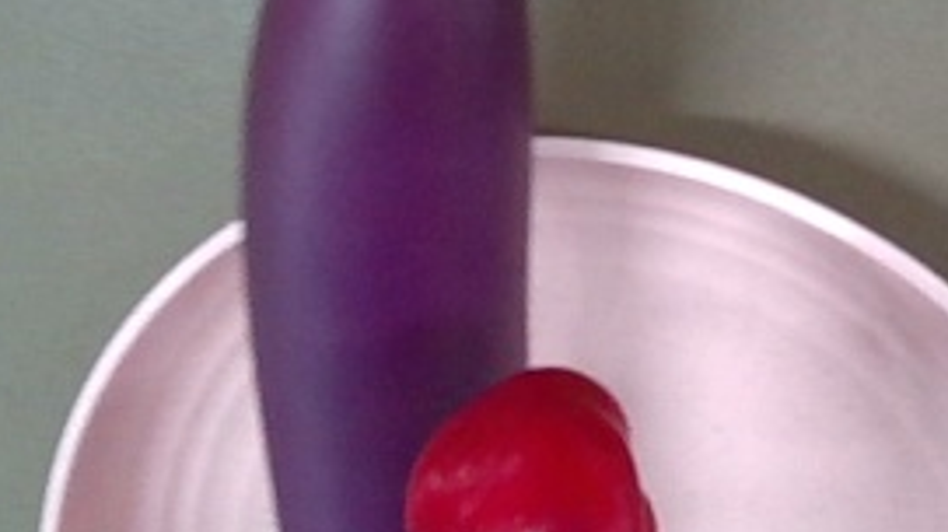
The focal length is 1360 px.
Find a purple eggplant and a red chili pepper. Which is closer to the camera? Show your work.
Purple eggplant: at (390, 92), depth ≈ 17.1 cm
Red chili pepper: at (529, 512), depth ≈ 13.5 cm
Depths: 13.5 < 17.1
Closer: red chili pepper
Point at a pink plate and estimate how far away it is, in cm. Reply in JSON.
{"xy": [900, 502], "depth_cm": 23.1}
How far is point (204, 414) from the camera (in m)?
0.246
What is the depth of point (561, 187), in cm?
21.8
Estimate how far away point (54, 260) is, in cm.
26.2
